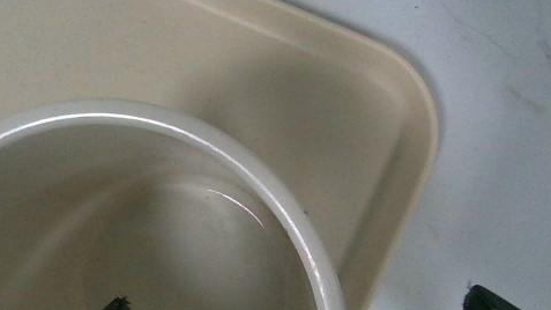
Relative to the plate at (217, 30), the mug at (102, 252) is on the left in the image.
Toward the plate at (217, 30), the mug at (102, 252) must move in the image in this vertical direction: up.
